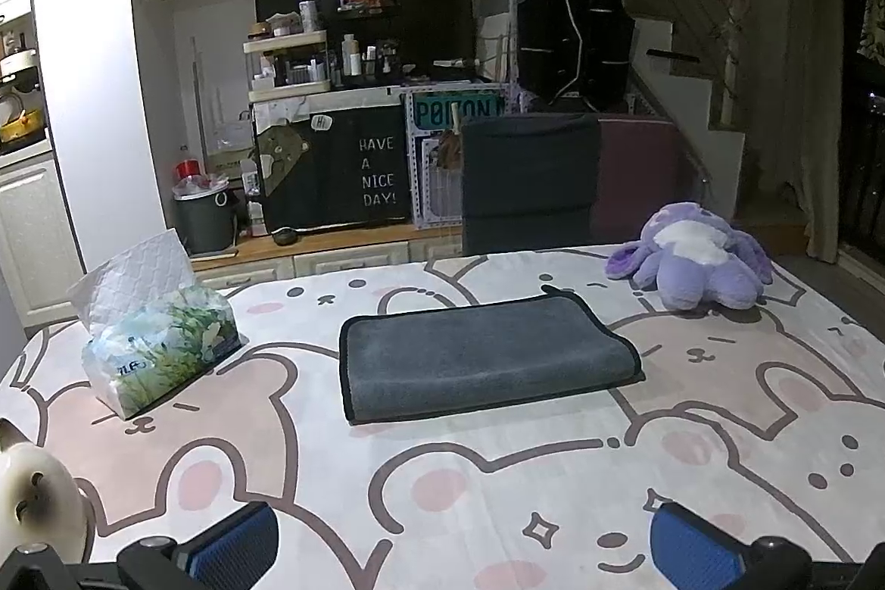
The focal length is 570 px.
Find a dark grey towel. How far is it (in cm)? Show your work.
Position in the image: (485, 354)
Edge pixels: (340, 376), (614, 332)
Span in pixels = √((614 - 340)² + (376 - 332)²) = 278 px
True span ≈ 30.7 cm
Depth = focal length · true span / span in pixels = 570 · 30.7 / 278 = 62.9 cm
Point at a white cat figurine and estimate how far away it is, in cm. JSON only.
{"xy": [8, 520], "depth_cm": 30.5}
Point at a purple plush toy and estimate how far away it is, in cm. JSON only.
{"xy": [693, 266], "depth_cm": 67.6}
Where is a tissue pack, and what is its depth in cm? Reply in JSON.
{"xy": [160, 346], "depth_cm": 54.2}
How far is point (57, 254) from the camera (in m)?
1.982
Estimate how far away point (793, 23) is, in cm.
228.3
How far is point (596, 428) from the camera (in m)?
0.520
